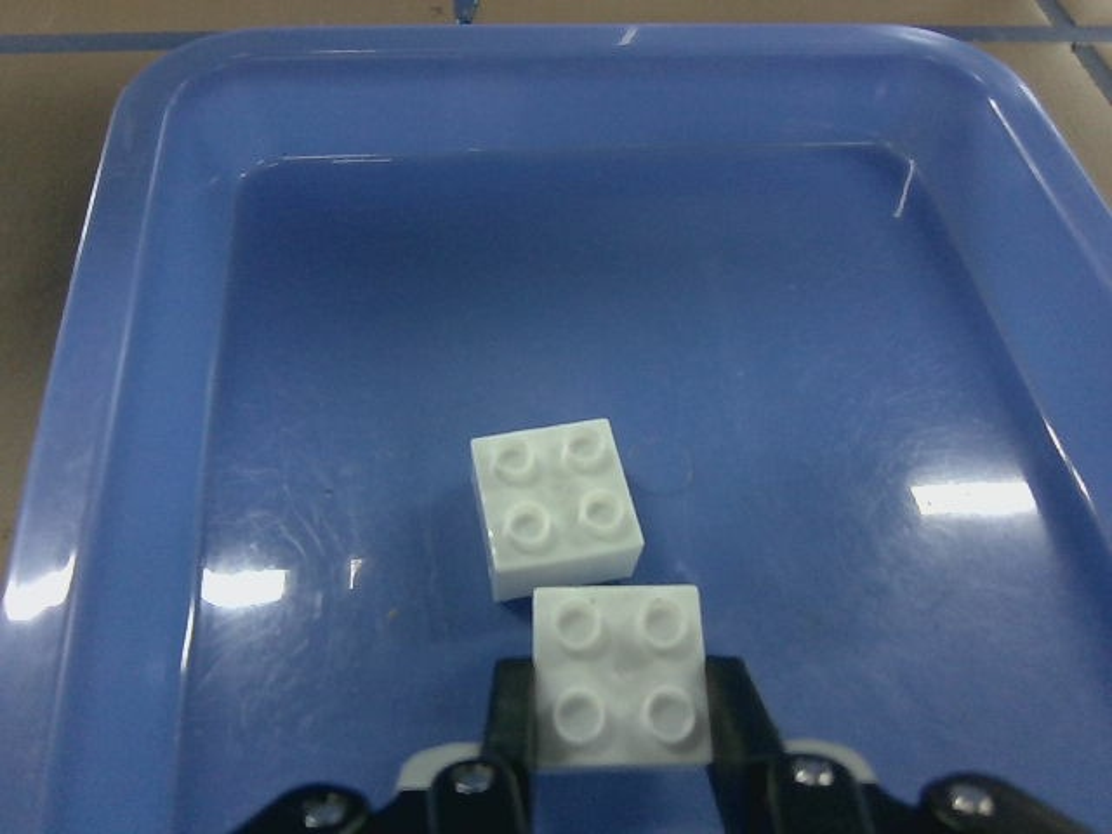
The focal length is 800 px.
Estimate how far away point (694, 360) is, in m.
0.219
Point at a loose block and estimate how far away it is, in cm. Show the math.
Location: (553, 509)
Edge pixels: (483, 520), (630, 494)
Size in pixels = sqrt((630 - 483)**2 + (520 - 494)**2) = 149 px
Real size ~ 3.2 cm
Depth = focal length * real size / size in pixels = 800 * 3.2 / 149 = 17.2 cm
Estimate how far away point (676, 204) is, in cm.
25.1
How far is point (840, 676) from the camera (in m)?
0.176
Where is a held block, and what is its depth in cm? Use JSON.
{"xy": [621, 676], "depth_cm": 14.5}
